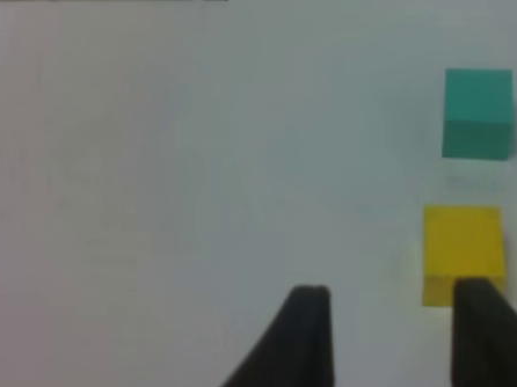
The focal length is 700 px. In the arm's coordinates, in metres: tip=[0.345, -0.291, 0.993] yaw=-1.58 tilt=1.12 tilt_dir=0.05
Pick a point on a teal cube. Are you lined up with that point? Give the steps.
Teal cube: at (478, 111)
Spot straight below the gripper: below the picture
Gap right in the picture: about 0.053 m
Gap up in the picture: about 0.223 m
Picture right, in the arm's axes = (cos(yaw), sin(yaw)) = (cos(-1.58), sin(-1.58)) = (-0.009, -1.000)
Picture up, in the arm's axes = (-sin(yaw), cos(yaw)) = (1.000, -0.009)
Move = gap right * picture right + gap up * picture up = 0.053 * (-0.009, -1.000) + 0.223 * (1.000, -0.009) = (0.223, -0.055) m
Target = tip + move = (0.345, -0.291) + (0.223, -0.055) = (0.568, -0.346) m
Distance to move = sqrt(0.223^2 + (-0.055)^2) = 0.230 m
Lined up (within 0.02 m)? 0.230 >= 0.02, so no
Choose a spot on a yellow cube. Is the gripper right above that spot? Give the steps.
Yellow cube: at (464, 249)
Spot straight below the gripper: below the picture
Gap right in the picture: about 0.035 m
Gap up in the picture: about 0.137 m
Picture right, in the arm's axes = (cos(yaw), sin(yaw)) = (cos(-1.58), sin(-1.58)) = (-0.009, -1.000)
Picture up, in the arm's axes = (-sin(yaw), cos(yaw)) = (1.000, -0.009)
Move = gap right * picture right + gap up * picture up = 0.035 * (-0.009, -1.000) + 0.137 * (1.000, -0.009) = (0.137, -0.036) m
Target = tip + move = (0.345, -0.291) + (0.137, -0.036) = (0.482, -0.327) m
Distance to move = sqrt(0.137^2 + (-0.036)^2) = 0.142 m
Lined up (within 0.02 m)? 0.142 >= 0.02, so no
